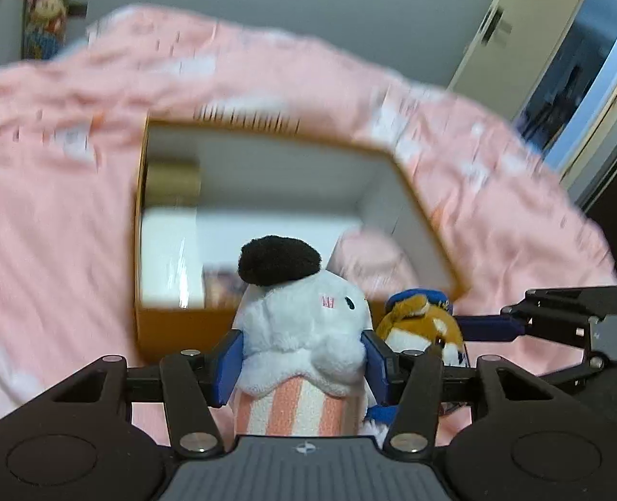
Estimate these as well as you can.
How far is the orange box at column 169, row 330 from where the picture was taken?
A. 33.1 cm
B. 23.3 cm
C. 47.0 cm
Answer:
B. 23.3 cm
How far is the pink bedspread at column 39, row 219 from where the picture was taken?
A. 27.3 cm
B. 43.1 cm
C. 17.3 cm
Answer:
A. 27.3 cm
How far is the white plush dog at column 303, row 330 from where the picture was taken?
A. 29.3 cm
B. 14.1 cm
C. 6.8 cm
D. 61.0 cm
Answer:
B. 14.1 cm
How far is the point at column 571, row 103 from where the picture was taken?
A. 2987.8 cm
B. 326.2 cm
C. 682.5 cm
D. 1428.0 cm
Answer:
B. 326.2 cm
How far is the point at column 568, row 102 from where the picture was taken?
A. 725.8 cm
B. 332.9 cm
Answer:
B. 332.9 cm
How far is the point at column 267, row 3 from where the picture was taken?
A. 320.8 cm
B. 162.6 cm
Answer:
B. 162.6 cm
